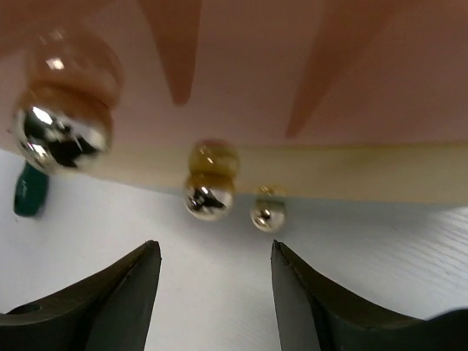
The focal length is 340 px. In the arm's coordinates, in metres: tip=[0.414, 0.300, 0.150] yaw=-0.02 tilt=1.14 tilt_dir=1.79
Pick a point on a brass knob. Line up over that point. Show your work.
Brass knob: pixel (208, 189)
Where the gripper would land: (298, 263)
Offset right in the image ≈ 0.002 m
Offset up in the image ≈ 0.025 m
Image right, in the arm's axes = (cos(yaw), sin(yaw)) = (cos(-0.02), sin(-0.02)) = (1.000, -0.020)
Image up, in the arm's axes = (-sin(yaw), cos(yaw)) = (0.020, 1.000)
Move = offset right × image right + offset up × image up = 0.002 × (1.000, -0.020) + 0.025 × (0.020, 1.000) = (0.003, 0.025) m
New position = tip + move = (0.414, 0.300) + (0.003, 0.025) = (0.417, 0.325) m
Length of the move = √(0.003² + 0.025²) = 0.025 m
Lined up to begin with (within 0.02 m)? 0.025 ≥ 0.02, so no
